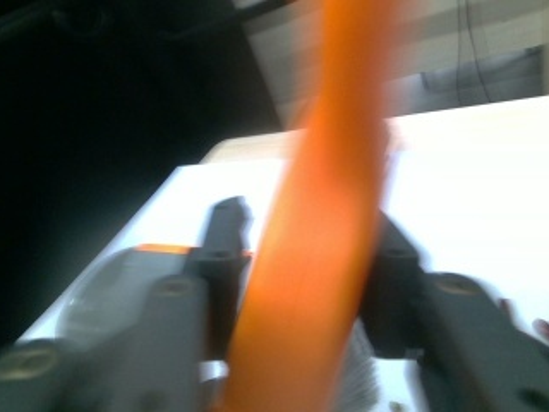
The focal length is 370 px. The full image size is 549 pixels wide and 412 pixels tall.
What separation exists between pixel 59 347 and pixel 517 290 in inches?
9.70

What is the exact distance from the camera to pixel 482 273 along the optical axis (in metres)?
0.24

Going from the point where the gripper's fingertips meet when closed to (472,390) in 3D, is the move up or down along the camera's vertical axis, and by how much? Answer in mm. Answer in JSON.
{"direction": "down", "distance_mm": 18}

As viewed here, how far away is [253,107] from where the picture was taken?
125.8 cm

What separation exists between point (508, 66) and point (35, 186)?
1.73 metres

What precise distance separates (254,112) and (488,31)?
0.77m

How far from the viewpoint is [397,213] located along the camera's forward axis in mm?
315

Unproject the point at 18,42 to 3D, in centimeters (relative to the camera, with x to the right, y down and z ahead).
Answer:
(-53.3, -34.1, 74.5)

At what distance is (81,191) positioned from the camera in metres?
0.82

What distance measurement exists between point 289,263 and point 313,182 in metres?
0.02

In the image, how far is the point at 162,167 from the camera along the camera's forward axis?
989mm

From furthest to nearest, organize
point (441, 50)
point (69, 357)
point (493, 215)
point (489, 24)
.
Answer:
point (441, 50) → point (489, 24) → point (493, 215) → point (69, 357)

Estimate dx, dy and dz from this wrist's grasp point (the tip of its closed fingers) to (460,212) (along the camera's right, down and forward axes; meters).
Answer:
(0.137, -0.002, 0.176)

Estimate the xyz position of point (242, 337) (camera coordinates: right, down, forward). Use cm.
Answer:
(-0.7, 2.8, 8.0)

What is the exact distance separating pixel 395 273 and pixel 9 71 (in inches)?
35.73

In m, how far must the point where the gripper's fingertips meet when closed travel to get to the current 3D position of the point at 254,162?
0.39

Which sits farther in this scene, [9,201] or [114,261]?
[9,201]

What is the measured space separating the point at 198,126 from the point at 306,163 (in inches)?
41.49

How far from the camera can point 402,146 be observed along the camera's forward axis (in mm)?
411

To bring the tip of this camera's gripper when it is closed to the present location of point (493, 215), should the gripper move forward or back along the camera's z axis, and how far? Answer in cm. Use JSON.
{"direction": "forward", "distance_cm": 16.0}

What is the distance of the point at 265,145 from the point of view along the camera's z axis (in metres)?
0.56

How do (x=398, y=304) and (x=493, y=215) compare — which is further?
(x=493, y=215)

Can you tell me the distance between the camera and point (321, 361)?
7.9 cm

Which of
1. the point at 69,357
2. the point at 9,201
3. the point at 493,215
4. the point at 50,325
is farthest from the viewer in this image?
the point at 9,201

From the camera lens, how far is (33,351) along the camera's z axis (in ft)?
0.20

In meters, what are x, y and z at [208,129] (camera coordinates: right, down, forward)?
(-0.200, -0.231, 1.118)
